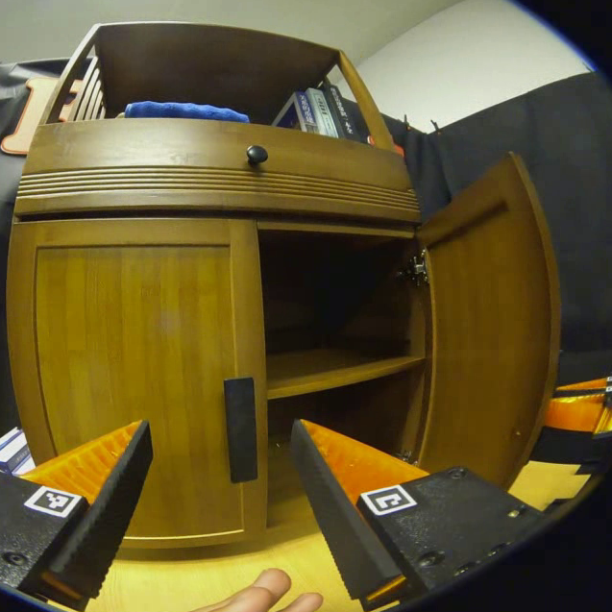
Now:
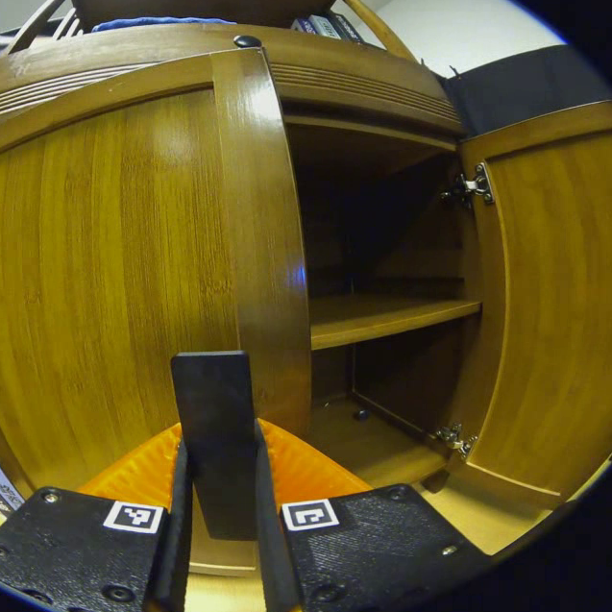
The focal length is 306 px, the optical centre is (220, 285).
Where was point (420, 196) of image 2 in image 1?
[380, 271]
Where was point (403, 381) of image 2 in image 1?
[363, 420]
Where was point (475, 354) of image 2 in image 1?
[418, 398]
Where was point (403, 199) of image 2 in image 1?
[366, 272]
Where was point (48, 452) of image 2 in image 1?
hidden
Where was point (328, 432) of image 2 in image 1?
hidden
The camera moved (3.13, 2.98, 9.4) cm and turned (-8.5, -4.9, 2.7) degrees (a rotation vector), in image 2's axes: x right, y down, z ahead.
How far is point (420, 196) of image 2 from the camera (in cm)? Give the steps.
Same point in image 1: (380, 271)
Lens distortion: too large to triangulate
Estimated depth ≈ 33.3 cm
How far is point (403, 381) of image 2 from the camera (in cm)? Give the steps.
Same point in image 1: (363, 420)
Lens distortion: too large to triangulate
Estimated depth ≈ 42.8 cm
